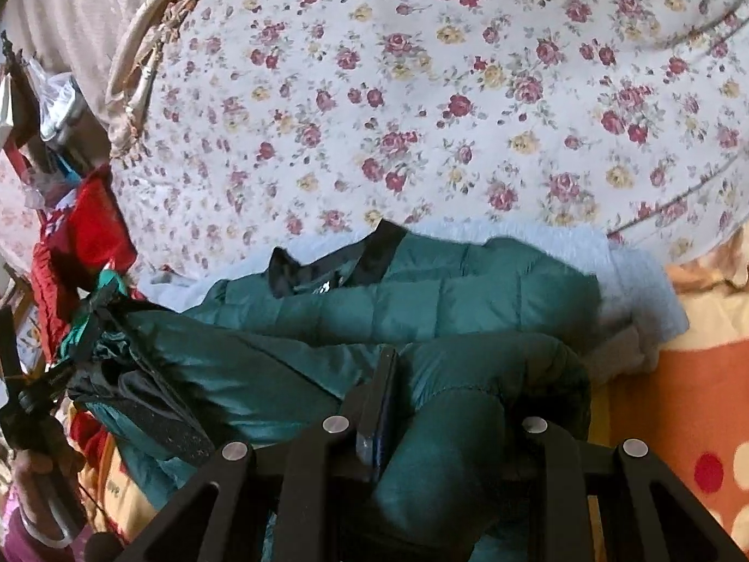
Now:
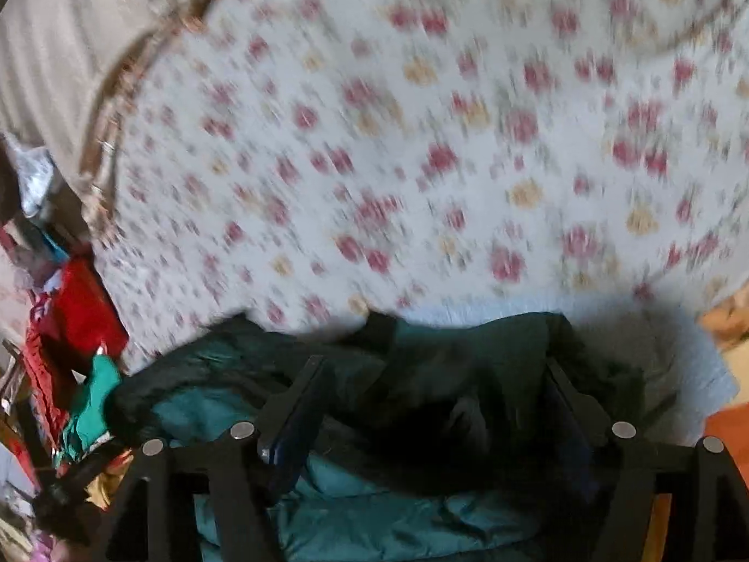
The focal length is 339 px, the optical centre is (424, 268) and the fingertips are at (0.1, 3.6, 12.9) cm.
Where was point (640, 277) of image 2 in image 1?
[613, 222]
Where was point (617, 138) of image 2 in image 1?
[608, 109]
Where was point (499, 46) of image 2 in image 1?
[519, 23]
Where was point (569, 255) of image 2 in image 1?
[555, 196]
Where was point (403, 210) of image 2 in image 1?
[421, 142]
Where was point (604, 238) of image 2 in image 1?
[586, 186]
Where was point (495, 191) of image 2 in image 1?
[500, 137]
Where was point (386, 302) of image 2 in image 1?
[396, 216]
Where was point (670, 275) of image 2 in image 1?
[640, 226]
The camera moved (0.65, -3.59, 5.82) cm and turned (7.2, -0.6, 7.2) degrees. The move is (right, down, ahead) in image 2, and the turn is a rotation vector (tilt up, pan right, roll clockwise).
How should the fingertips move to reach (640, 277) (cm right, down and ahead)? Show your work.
Match in image 1: (613, 222)
Lens distortion: too large to triangulate
Depth ≈ 23.4 cm
Right of the camera ≈ 17.5 cm
Down from the camera ≈ 0.8 cm
Offset = (right, down, depth) - fingertips = (17.5, 0.8, 23.4) - (0.1, 3.6, 12.9) = (17.4, -2.8, 10.5) cm
Between the fingers? no
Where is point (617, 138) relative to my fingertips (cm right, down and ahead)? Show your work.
Match in image 1: (608, 109)
Lens distortion: significant, but it mostly cancels in the depth
With the camera's turn undone = (608, 109) rotated by (-7.2, 0.6, -7.2) degrees = (585, 137)
Disparity in x = 585 - 617 = -32 px
Pixels from centre = 585 - 424 = 161 px
Depth = (focal length * move right - pixels from centre * move ahead) / disparity = (339 * 0.65 - 161 * 5.82) / (-32) = (220.35 - 937.02) / (-32) = -716.67 / (-32) = 22.4 cm
Right of the camera ≈ 15.4 cm
Down from the camera ≈ -10.4 cm
Offset = (right, down, depth) - fingertips = (15.4, -10.4, 22.4) - (0.1, 3.6, 12.9) = (15.3, -14.0, 9.5) cm
Between the fingers? no
